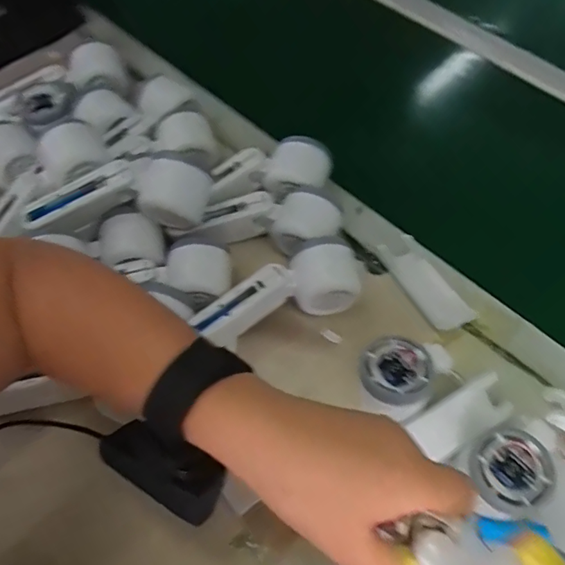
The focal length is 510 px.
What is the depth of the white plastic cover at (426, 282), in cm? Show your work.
Edges: (383, 244), (454, 329)
Actual size ≈ 10.5 cm
Size in the image = √((454 - 383)² + (329 - 244)²) = 111 px
Depth = focal length × actual size / size in the image = 510 × 10.5 / 111 = 48.2 cm
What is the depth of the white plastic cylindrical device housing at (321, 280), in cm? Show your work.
Edges: (325, 237), (325, 315)
Actual size ≈ 7.2 cm
Size in the image = 315 - 237 = 78 px
Depth = focal length × actual size / size in the image = 510 × 7.2 / 78 = 47.1 cm
